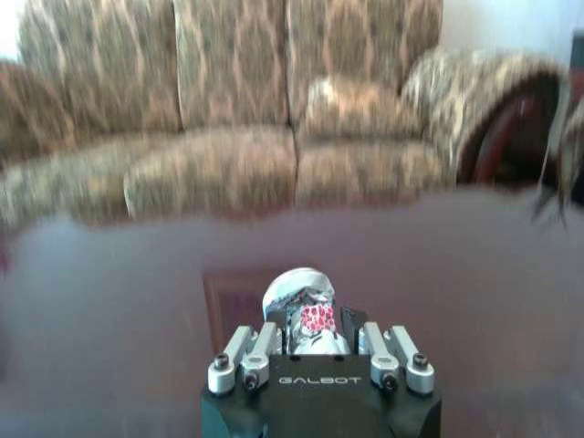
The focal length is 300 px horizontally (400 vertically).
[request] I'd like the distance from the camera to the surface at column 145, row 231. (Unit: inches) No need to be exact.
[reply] I'd say 21 inches.
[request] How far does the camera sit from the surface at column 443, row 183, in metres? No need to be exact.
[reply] About 0.93 metres from the camera.
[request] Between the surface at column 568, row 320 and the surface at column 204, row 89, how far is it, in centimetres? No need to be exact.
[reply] Straight line: 143 centimetres.
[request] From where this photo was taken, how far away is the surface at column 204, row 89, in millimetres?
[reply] I'd say 1410 millimetres.
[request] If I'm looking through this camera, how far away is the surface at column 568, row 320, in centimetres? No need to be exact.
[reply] That's 31 centimetres.
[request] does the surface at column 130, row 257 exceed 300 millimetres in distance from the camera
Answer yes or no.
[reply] Yes.
